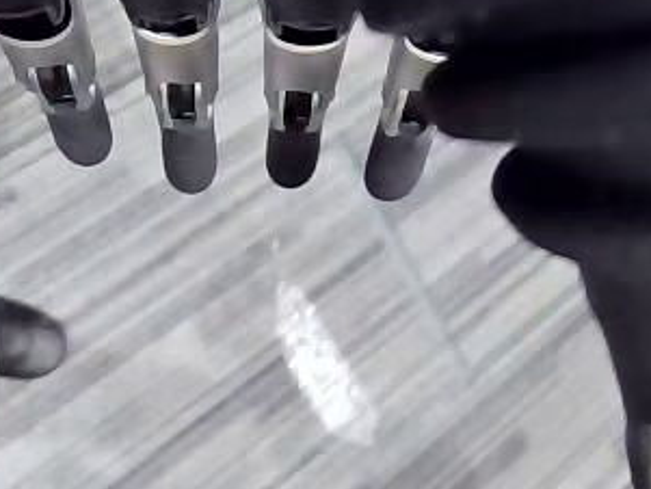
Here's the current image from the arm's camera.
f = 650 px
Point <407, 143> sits 16.7 centimetres from the camera.
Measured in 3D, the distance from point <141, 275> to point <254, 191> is 14.5 centimetres.
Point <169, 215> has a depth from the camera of 63.7 centimetres.
